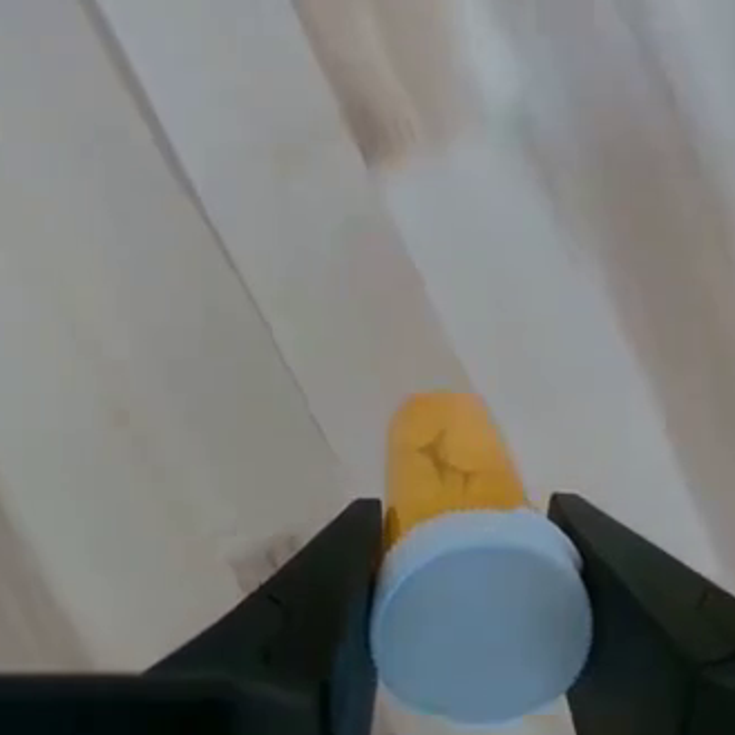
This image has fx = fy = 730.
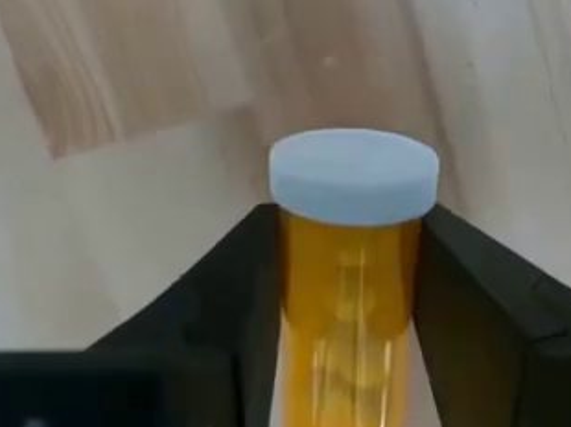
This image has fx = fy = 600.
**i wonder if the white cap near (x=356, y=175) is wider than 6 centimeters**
Nope

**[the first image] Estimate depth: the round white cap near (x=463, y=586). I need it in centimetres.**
8.2 centimeters

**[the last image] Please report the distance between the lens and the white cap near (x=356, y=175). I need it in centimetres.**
9.3 centimeters

